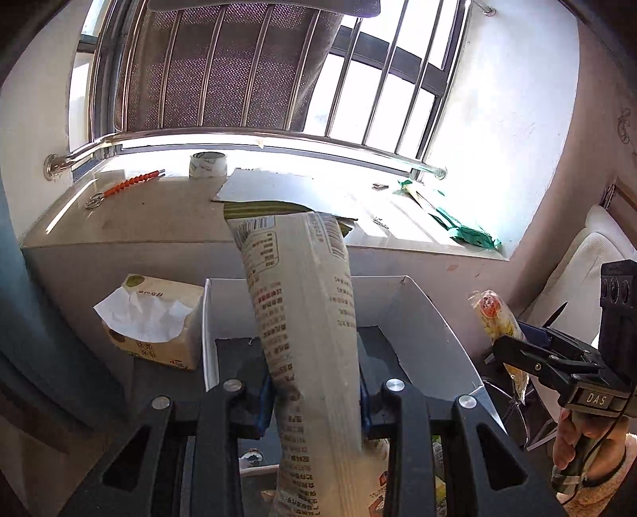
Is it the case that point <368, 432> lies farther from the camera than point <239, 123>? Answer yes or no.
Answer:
no
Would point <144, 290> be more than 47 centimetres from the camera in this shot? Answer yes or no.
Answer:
no
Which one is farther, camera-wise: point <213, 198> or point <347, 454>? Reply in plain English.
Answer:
It would be point <213, 198>.
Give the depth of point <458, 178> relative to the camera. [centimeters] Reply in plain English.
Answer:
Its depth is about 73.8 centimetres.
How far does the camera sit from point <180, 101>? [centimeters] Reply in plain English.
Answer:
The depth is 48.2 centimetres.
